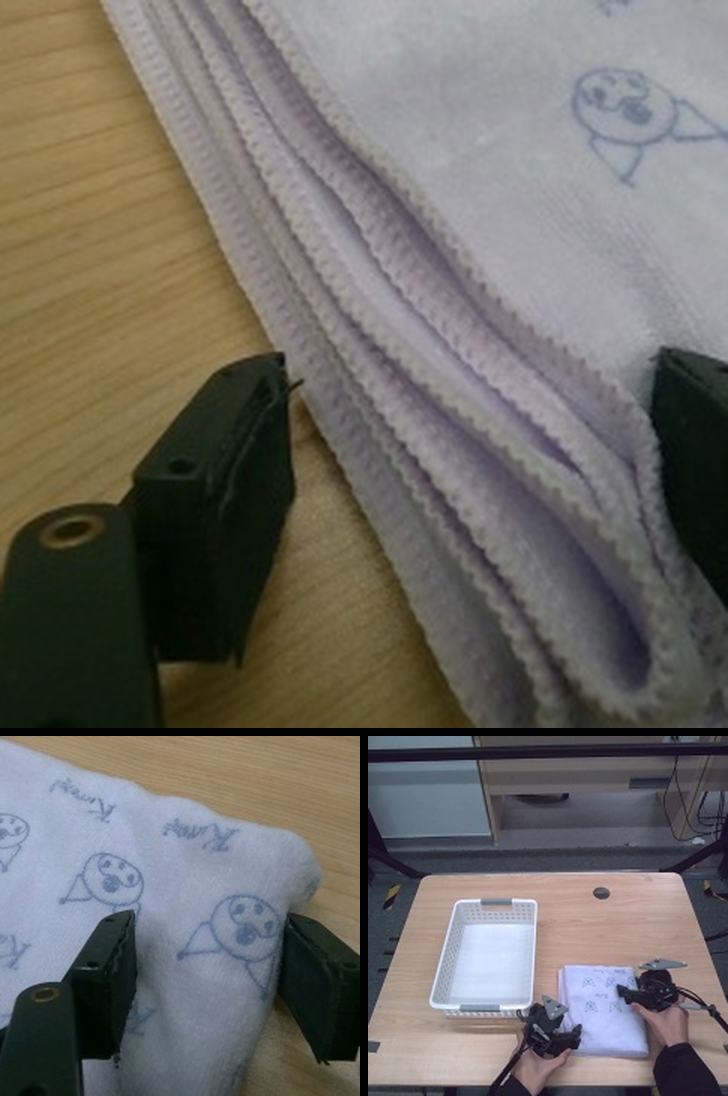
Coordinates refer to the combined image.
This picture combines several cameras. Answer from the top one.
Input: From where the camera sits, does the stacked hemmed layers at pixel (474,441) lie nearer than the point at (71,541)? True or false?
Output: false
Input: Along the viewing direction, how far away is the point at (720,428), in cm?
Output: about 7.3 centimetres
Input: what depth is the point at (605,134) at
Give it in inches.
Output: about 3.9 inches
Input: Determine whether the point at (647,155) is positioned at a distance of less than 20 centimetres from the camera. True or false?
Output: true
